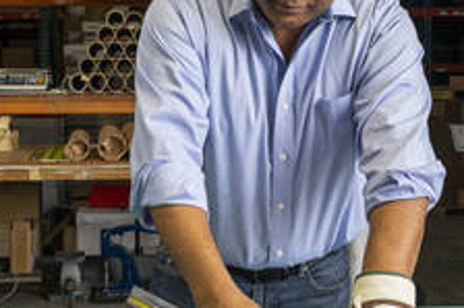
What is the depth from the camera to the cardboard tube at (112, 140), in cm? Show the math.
Edge pixels: (112, 124), (112, 162)
Physical span across the line of sight ≈ 20.3 cm
Span in pixels = 162 - 124 = 38 px
Focal length ≈ 700 px
Depth = focal length × physical span / span in pixels = 700 × 20.3 / 38 = 373.9 cm
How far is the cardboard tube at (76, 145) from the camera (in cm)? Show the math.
Edge pixels: (78, 128), (78, 161)
Physical span across the line of sight ≈ 17.7 cm
Span in pixels = 161 - 128 = 33 px
Depth = focal length × physical span / span in pixels = 700 × 17.7 / 33 = 375.5 cm
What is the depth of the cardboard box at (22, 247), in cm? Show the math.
Edge pixels: (22, 219), (22, 275)
Physical span across the line of sight ≈ 34.3 cm
Span in pixels = 275 - 219 = 56 px
Depth = focal length × physical span / span in pixels = 700 × 34.3 / 56 = 428.7 cm
